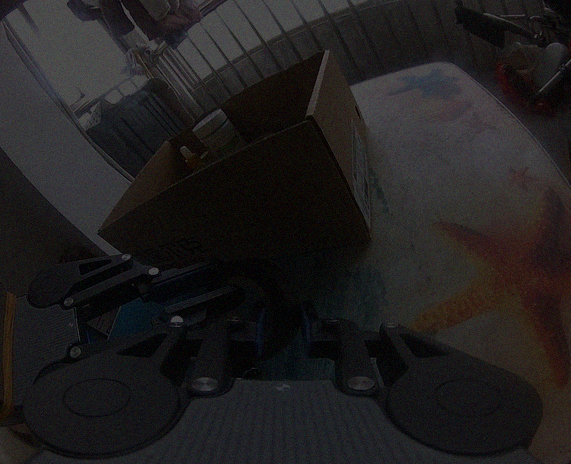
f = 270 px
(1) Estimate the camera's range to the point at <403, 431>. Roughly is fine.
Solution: 4 cm.
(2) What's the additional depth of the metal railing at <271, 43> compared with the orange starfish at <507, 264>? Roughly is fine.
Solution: 119 cm.
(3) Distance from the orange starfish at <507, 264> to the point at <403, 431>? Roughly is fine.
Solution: 15 cm.
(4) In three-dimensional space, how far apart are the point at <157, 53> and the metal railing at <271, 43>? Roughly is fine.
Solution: 92 cm.
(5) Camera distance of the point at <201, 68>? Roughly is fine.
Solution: 158 cm.
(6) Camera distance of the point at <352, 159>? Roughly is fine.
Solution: 19 cm.
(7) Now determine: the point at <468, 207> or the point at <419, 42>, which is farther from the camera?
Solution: The point at <419, 42>.
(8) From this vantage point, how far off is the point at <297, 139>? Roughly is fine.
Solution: 14 cm.
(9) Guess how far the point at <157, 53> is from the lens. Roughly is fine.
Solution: 147 cm.
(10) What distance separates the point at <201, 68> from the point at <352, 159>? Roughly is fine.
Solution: 199 cm.
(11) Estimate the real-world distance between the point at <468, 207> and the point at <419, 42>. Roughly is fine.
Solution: 150 cm.
